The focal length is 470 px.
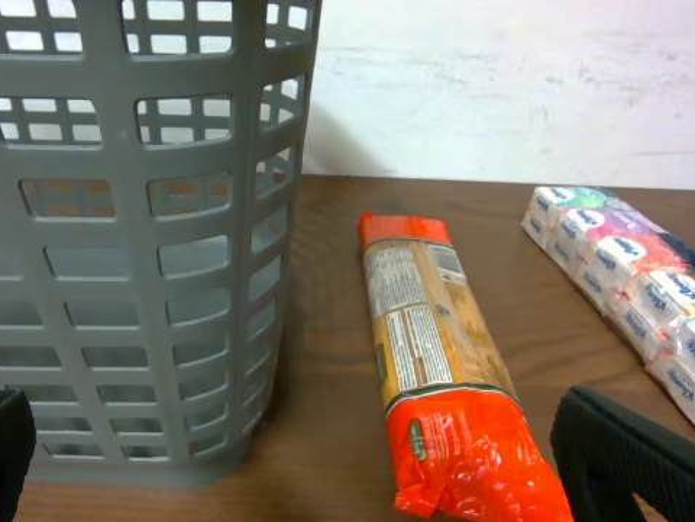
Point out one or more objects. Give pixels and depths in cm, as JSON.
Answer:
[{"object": "orange packet", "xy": [448, 364], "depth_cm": 29.8}, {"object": "tissue multipack", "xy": [650, 296], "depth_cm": 36.1}]

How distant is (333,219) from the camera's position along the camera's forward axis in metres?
0.523

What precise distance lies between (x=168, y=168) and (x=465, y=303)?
27.8cm

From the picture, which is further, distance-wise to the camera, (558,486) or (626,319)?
(626,319)

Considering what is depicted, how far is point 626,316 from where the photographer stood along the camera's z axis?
0.384 metres

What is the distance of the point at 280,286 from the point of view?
218mm

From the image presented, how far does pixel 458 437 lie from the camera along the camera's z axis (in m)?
0.255

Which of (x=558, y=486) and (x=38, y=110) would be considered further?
(x=38, y=110)

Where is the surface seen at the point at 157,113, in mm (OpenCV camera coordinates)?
(-143, -111, 339)

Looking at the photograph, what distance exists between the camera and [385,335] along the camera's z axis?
0.335 metres

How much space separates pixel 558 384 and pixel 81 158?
0.333 metres

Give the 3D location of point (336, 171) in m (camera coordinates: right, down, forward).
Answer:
(-0.016, -0.118, 0.627)

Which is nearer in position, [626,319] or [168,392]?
[168,392]

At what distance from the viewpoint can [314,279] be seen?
0.427 meters

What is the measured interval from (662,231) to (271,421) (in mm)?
365

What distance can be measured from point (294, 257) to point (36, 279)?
309 mm

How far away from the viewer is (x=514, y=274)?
459 mm

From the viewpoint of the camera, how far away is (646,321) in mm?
362
